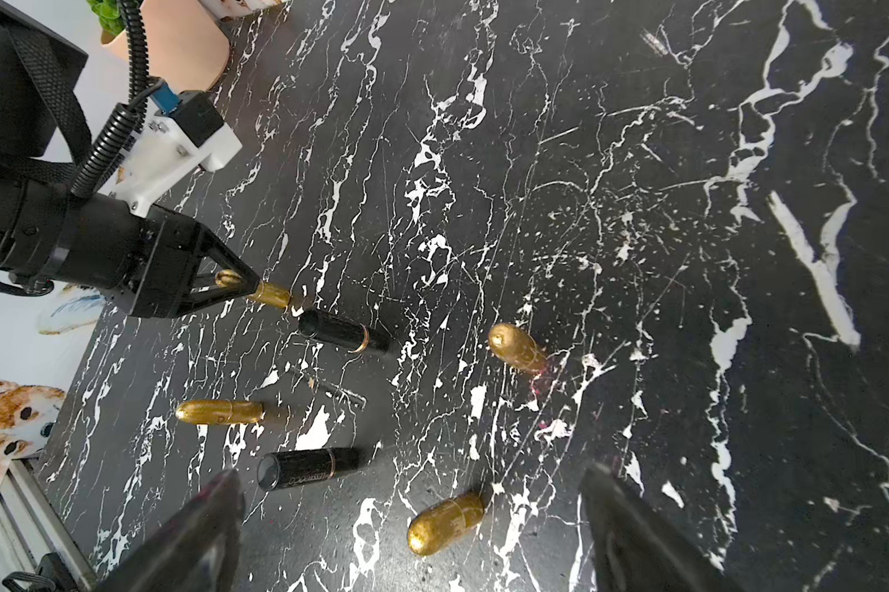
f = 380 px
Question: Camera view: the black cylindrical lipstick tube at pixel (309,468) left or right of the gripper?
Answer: left

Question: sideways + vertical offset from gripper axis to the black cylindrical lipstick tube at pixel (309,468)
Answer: 6.9cm to the left and 12.6cm down

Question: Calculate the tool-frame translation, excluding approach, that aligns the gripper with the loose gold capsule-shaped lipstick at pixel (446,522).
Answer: 1.5cm to the right and 10.6cm down

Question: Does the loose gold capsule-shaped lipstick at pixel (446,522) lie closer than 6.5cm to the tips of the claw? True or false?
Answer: false

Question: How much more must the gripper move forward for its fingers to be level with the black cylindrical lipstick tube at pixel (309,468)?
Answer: about 10.1cm

